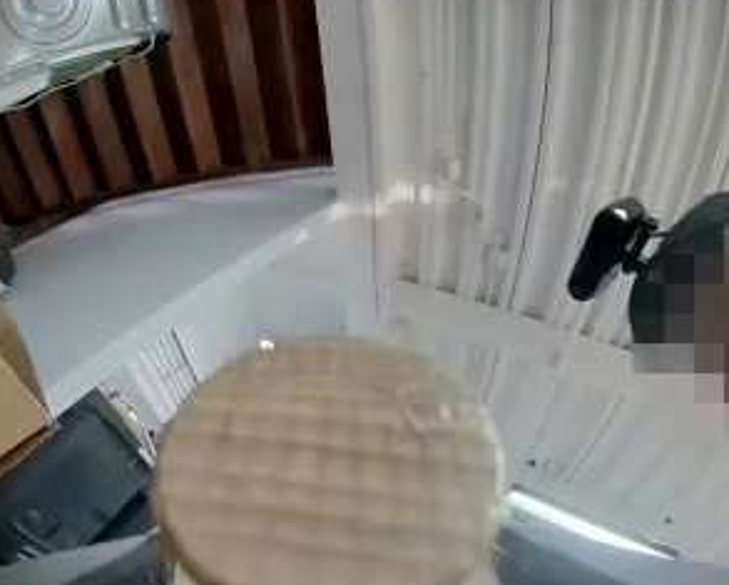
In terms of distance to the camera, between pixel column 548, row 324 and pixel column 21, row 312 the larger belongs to pixel column 548, row 324.
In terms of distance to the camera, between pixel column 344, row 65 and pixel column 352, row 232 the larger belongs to pixel column 352, row 232.
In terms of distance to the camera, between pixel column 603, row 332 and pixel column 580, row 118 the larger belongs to pixel column 603, row 332.
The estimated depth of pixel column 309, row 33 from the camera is 1.6 metres.
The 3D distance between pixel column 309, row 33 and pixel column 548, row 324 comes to 1.8 metres.
